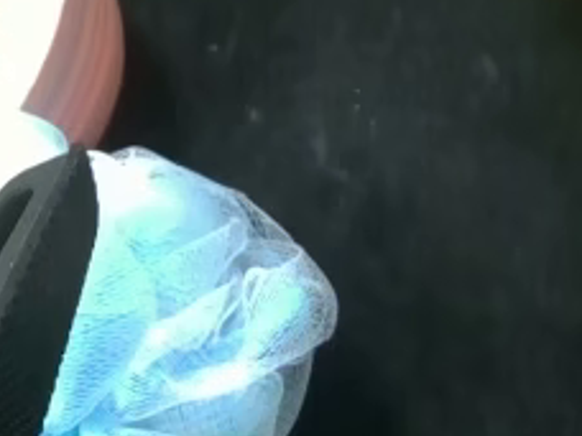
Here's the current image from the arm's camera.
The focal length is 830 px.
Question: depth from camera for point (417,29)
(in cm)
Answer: It's roughly 29 centimeters from the lens.

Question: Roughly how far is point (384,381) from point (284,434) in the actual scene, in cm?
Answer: Best guess: 4 centimeters.

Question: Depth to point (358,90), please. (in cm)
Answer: Around 29 centimeters.

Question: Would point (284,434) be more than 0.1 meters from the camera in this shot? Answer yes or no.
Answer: Yes.

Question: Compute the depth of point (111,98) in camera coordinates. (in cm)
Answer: Depth: 32 centimeters.

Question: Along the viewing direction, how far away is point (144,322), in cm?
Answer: Looks like 21 centimeters.

